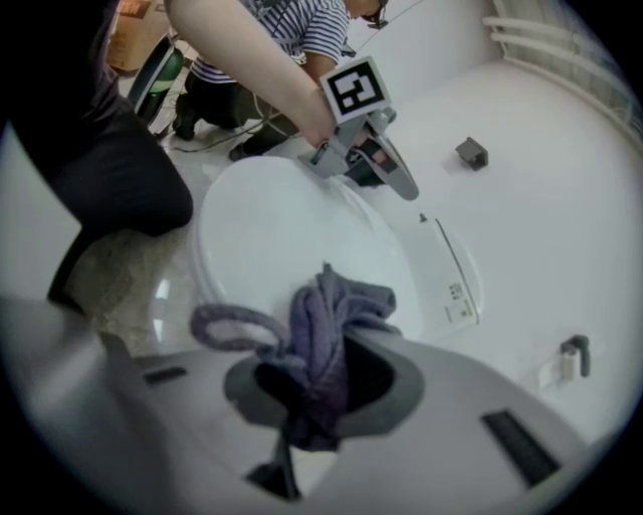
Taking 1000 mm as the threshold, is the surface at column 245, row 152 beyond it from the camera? No
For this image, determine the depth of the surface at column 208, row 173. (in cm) The camera is 54.4 cm from the surface at column 208, row 173.
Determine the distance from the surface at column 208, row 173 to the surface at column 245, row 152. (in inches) 8.9 in or so.
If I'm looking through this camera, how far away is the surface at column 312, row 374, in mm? Estimated at 66 mm.
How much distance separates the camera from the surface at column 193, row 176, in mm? Around 488 mm.
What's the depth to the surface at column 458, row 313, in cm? It's 33.0 cm away.
